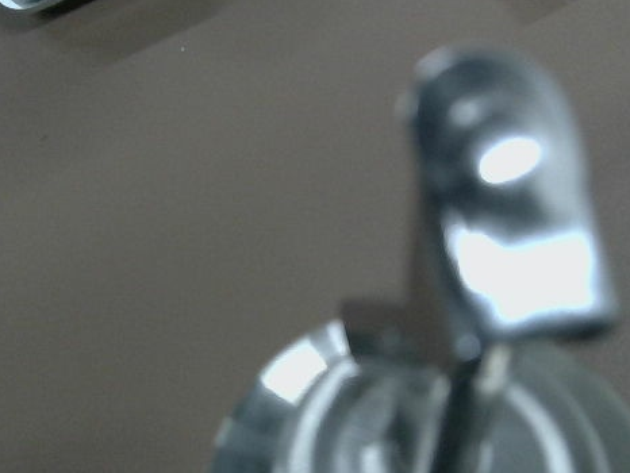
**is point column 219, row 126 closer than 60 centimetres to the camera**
yes

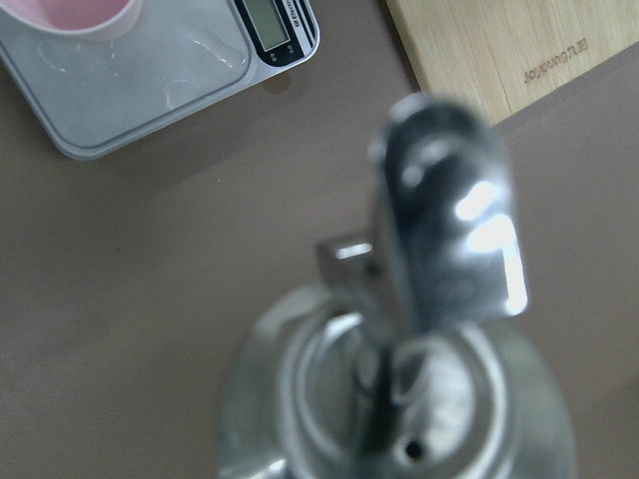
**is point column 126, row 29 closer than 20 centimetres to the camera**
no

